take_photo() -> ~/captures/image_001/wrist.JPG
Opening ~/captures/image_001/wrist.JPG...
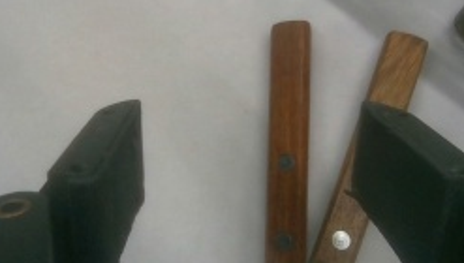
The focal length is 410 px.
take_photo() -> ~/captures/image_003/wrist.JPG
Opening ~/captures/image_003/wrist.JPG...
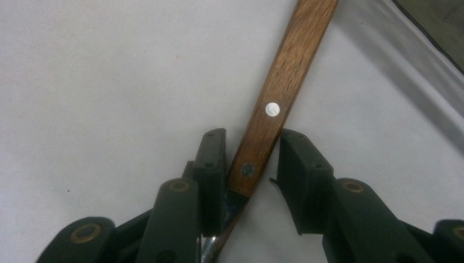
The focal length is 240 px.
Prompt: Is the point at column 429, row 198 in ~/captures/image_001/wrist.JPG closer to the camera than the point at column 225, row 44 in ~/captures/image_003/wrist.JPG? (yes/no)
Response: yes

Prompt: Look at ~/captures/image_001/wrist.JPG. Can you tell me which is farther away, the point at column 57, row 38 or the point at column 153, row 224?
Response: point at column 57, row 38

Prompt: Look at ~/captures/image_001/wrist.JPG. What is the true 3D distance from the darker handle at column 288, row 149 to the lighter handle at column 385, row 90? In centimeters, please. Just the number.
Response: 4.4

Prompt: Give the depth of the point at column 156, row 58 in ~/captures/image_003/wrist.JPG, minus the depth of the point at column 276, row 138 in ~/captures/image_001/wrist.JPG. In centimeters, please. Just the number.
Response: -4.0

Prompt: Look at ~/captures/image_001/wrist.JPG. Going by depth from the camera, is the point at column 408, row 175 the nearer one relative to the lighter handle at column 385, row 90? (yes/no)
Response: yes

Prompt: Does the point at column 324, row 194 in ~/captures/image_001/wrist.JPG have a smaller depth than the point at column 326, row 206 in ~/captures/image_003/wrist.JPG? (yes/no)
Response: no

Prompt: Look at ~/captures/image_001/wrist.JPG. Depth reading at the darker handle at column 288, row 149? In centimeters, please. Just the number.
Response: 14.9

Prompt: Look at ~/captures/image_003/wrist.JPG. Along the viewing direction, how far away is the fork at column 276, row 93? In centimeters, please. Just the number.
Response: 9.9

